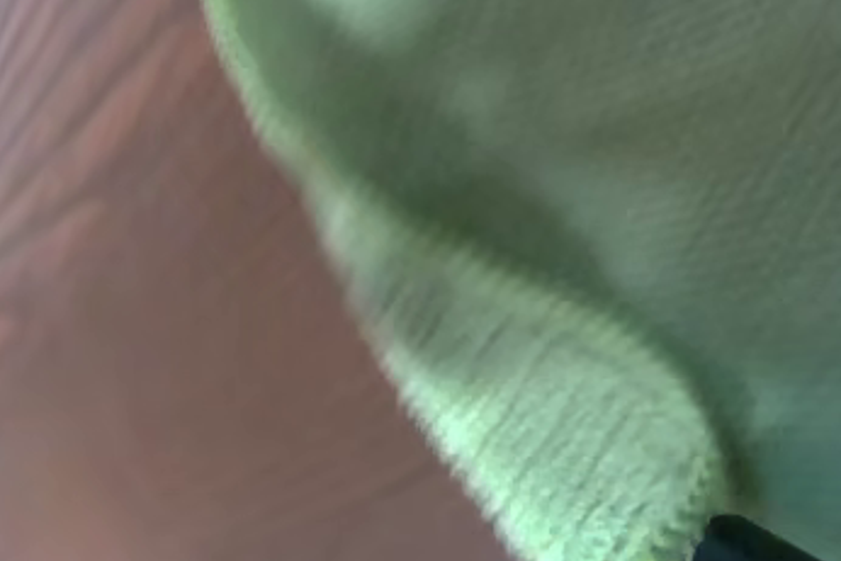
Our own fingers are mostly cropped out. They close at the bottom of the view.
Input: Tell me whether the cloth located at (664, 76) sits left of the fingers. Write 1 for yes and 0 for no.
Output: 0
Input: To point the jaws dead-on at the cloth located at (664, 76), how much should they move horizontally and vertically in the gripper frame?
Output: 46 mm to the right, then 50 mm up
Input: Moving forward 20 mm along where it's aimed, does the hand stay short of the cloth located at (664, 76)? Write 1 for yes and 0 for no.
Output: 1
